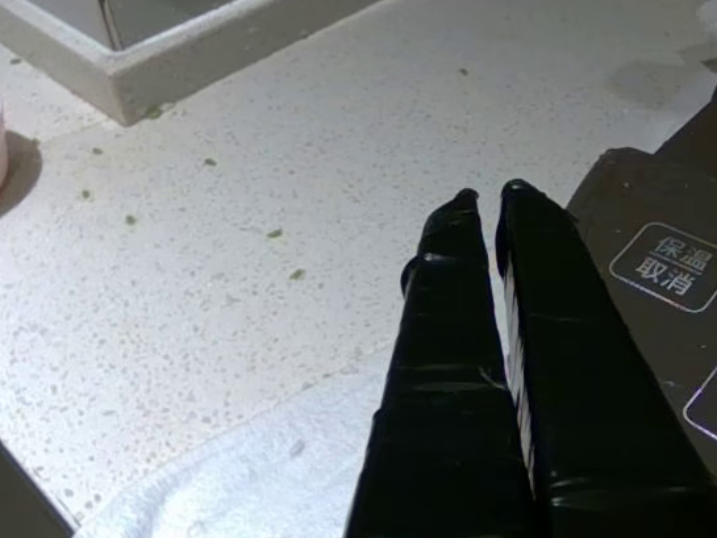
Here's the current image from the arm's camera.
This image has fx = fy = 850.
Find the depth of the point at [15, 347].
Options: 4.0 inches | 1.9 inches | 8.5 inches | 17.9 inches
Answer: 17.9 inches
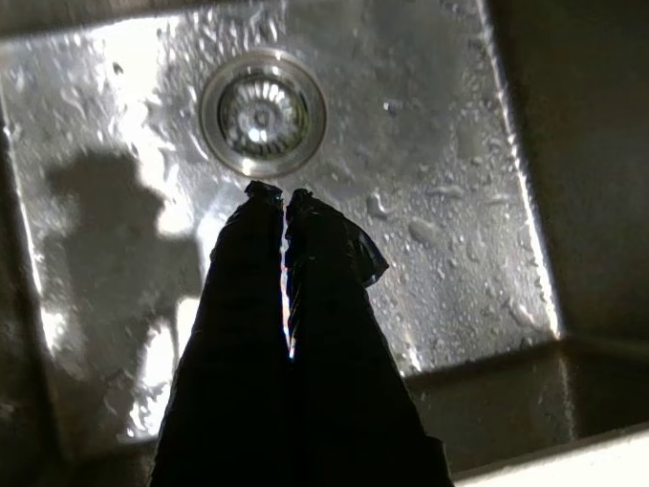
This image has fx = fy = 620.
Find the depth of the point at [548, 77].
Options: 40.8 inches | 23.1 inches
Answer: 23.1 inches
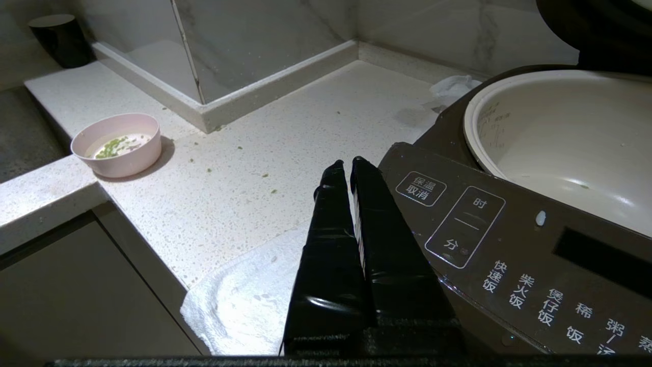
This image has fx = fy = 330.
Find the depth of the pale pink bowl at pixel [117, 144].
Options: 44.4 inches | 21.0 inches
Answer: 21.0 inches
